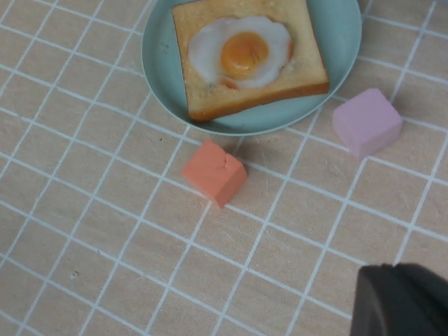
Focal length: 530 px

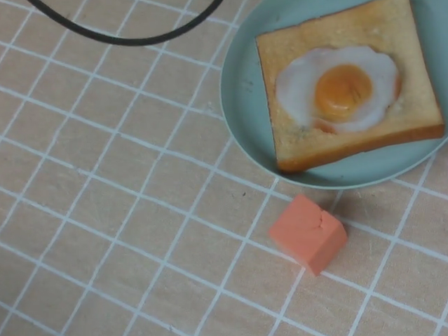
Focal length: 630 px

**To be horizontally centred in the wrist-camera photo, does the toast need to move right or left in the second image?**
left

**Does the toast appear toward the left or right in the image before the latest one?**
right

